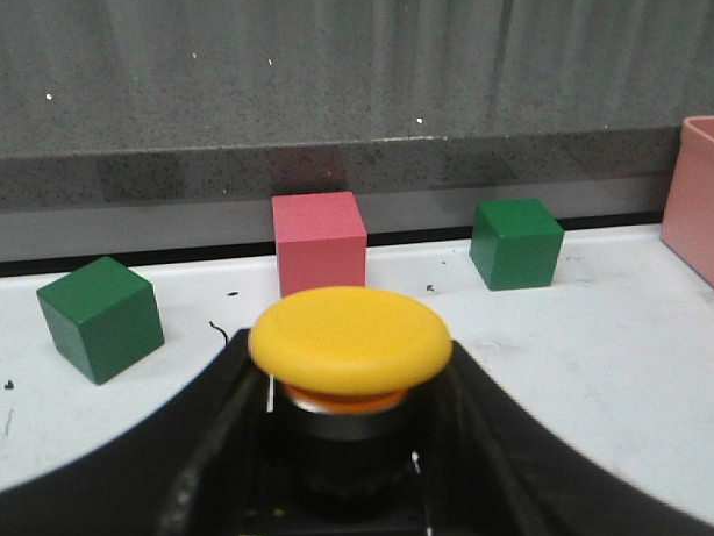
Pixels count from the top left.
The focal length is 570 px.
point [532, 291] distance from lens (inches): 16.9
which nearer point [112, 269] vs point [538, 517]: point [538, 517]
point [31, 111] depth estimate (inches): 17.3
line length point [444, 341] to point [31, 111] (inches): 17.7
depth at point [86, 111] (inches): 17.4
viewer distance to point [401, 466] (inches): 4.1
